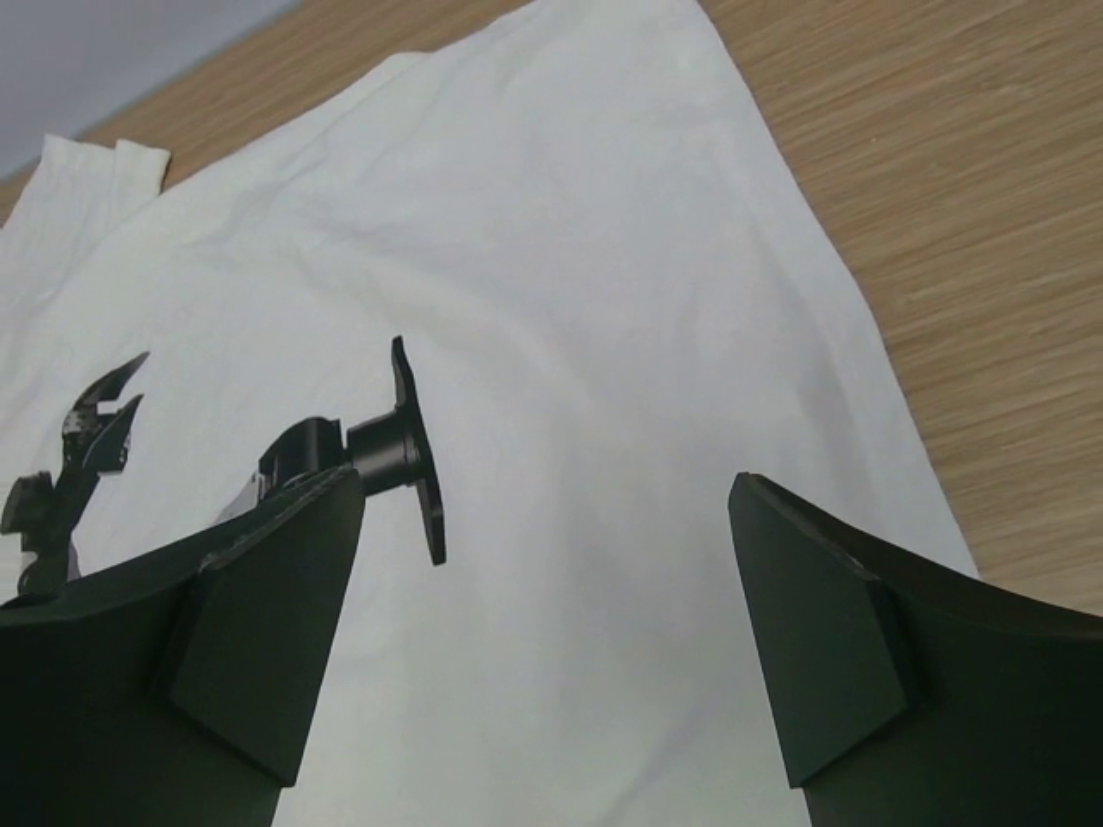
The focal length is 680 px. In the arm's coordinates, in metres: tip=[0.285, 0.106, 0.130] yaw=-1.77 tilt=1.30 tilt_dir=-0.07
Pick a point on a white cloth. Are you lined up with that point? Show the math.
White cloth: at (557, 198)
Where the gripper would land if it went straight down: (675, 575)
Error right in the picture: about -0.045 m
Error up in the picture: about 0.184 m
Picture right, in the arm's axes = (cos(yaw), sin(yaw)) = (cos(-1.77), sin(-1.77)) = (-0.198, -0.980)
Picture up, in the arm's axes = (-sin(yaw), cos(yaw)) = (0.980, -0.198)
Move = error right * picture right + error up * picture up = -0.045 * (-0.198, -0.980) + 0.184 * (0.980, -0.198) = (0.189, 0.008) m
Target = tip + move = (0.285, 0.106) + (0.189, 0.008) = (0.474, 0.114) m
Distance to move = sqrt(0.189^2 + 0.008^2) = 0.189 m
Lined up (within 0.02 m)? 0.189 >= 0.02, so no
